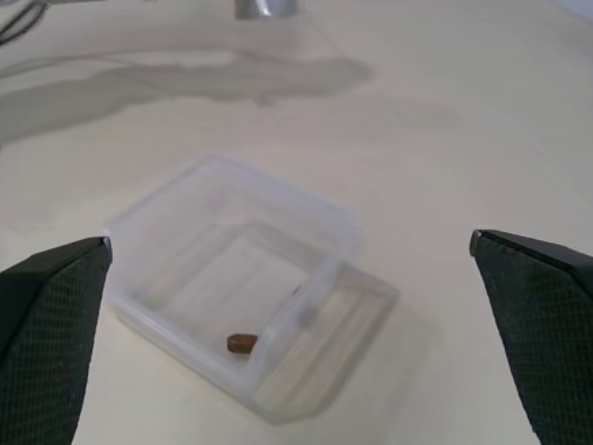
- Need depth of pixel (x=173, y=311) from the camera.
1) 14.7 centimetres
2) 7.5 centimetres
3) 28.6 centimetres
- 3
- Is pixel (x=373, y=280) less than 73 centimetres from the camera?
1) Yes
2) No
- 1
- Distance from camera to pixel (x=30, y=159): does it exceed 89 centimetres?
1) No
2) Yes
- 1
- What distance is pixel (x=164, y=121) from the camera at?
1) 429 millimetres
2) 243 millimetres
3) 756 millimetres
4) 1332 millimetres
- 1
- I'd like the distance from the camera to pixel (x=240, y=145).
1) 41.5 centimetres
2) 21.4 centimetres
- 1
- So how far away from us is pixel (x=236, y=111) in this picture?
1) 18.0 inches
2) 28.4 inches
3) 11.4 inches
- 1
